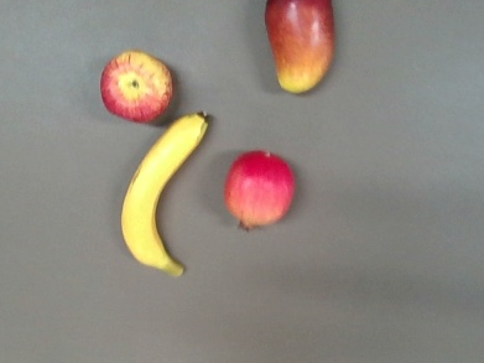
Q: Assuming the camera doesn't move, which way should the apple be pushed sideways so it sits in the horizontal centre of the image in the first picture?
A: Right.
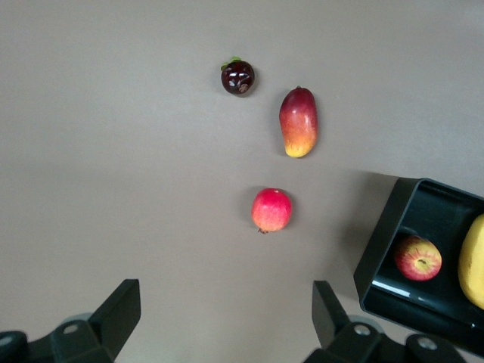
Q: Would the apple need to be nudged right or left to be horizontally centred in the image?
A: Left.
